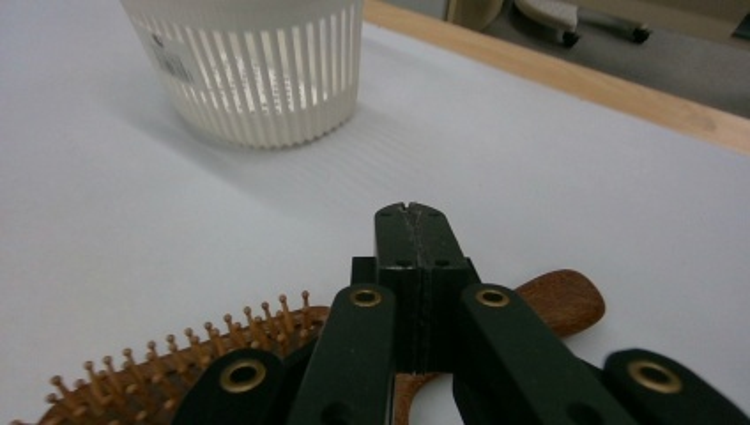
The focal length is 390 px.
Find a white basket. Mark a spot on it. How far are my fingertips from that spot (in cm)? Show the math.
Where the fingertips would meet: at (404, 234), depth ≈ 11.2 cm
White basket: at (257, 57), depth ≈ 21.0 cm
Ahead = object depth − fingertip depth = 21.0 − 11.2 = 9.8 cm
Right of the fingertips ≈ -7.3 cm
Down from the fingertips ≈ -9.1 cm
Distance = √(ahead² + right² + down²) = √(9.8² + (-7.3)² + (-9.1)²) = 15.2 cm
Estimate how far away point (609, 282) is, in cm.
20.1
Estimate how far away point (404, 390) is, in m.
0.159
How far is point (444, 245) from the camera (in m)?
0.084
